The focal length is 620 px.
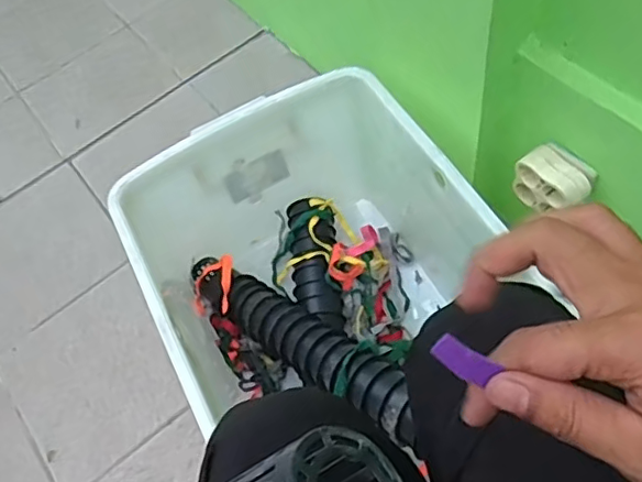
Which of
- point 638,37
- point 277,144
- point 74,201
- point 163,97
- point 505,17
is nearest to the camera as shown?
point 638,37

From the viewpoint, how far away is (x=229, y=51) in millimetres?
1314

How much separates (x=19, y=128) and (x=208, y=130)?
686mm

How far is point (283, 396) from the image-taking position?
0.43 m

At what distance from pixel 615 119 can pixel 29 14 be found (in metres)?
1.35

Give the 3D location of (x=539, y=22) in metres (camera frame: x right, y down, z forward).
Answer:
(0.258, -0.258, 0.735)

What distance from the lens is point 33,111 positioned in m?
1.32

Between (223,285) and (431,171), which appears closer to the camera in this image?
(431,171)

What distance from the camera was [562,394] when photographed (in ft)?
0.77

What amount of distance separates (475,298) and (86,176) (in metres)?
1.06

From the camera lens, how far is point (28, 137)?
4.214ft

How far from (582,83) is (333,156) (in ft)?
1.39

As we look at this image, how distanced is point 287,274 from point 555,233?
74.2cm

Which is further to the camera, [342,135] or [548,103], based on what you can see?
[342,135]

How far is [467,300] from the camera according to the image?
0.28 meters

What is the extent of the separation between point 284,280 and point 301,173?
198 millimetres

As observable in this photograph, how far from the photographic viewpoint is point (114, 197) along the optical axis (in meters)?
0.79

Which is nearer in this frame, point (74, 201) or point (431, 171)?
point (431, 171)

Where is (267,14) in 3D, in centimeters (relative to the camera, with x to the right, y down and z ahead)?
(-11.2, -47.4, 130.3)

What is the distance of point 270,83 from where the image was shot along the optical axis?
4.079ft

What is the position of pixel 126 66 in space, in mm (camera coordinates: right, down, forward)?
(-424, -381, 1357)

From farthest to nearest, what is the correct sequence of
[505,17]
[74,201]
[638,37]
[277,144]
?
[74,201]
[277,144]
[505,17]
[638,37]

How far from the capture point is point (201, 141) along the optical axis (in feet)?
2.72
